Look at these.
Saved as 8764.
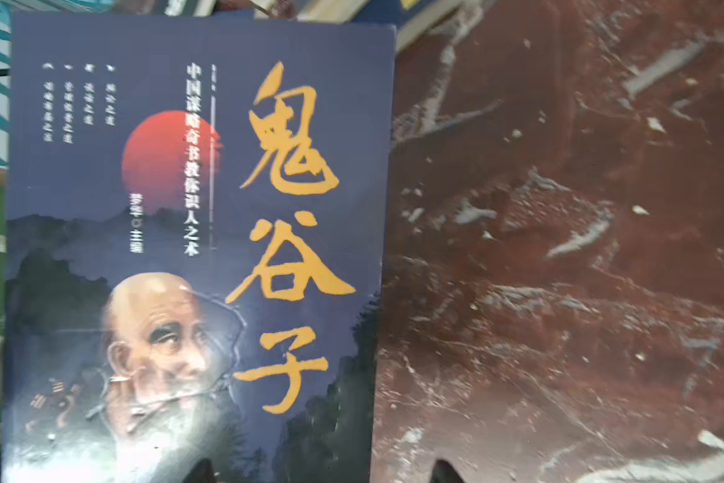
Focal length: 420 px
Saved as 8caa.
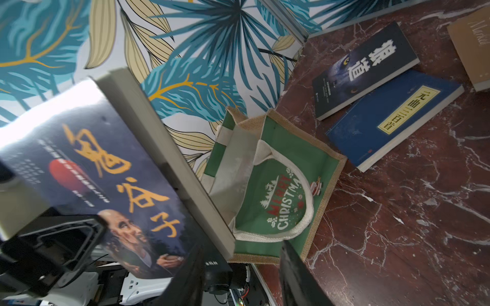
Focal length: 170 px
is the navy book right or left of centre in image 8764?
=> Left
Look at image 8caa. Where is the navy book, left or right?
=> Right
